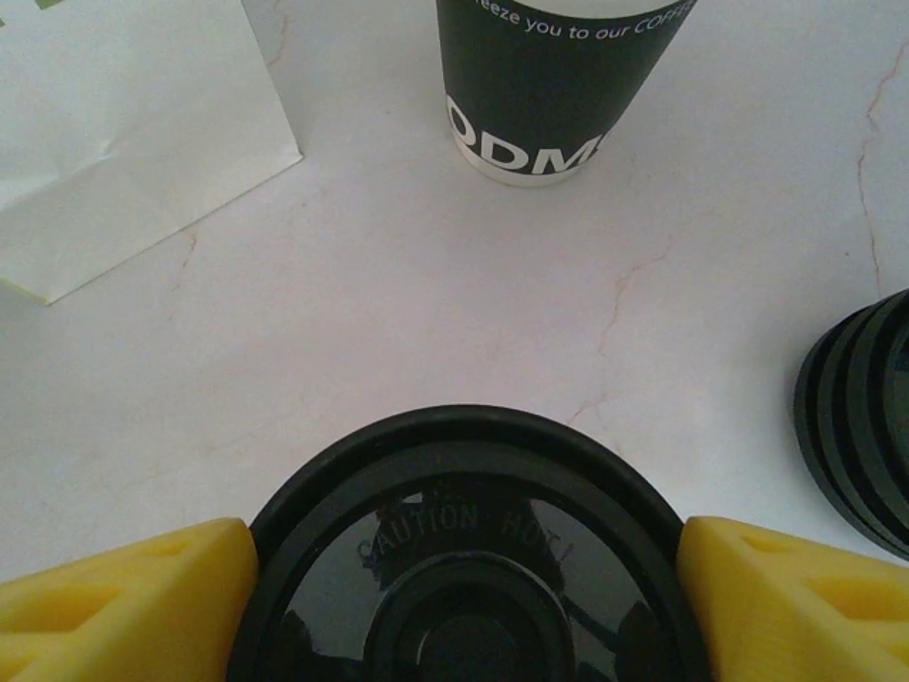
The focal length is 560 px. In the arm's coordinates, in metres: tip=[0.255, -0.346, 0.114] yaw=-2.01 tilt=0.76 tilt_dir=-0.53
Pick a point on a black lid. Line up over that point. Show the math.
Black lid: at (462, 583)
Going straight down, the gripper lands at: (464, 548)
Gap right in the picture ≈ -0.001 m
Gap up in the picture ≈ -0.004 m
Picture right, in the arm's axes = (cos(yaw), sin(yaw)) = (cos(-2.01), sin(-2.01)) = (-0.425, -0.905)
Picture up, in the arm's axes = (-sin(yaw), cos(yaw)) = (0.905, -0.425)
Move = gap right × picture right + gap up × picture up = -0.001 × (-0.425, -0.905) + (-0.004) × (0.905, -0.425) = (-0.003, 0.003) m
New position = tip + move = (0.255, -0.346) + (-0.003, 0.003) = (0.252, -0.343) m
Length of the move = √((-0.003)² + 0.003²) = 0.004 m
Already lined up (within 0.02 m)? 0.004 < 0.02, so yes
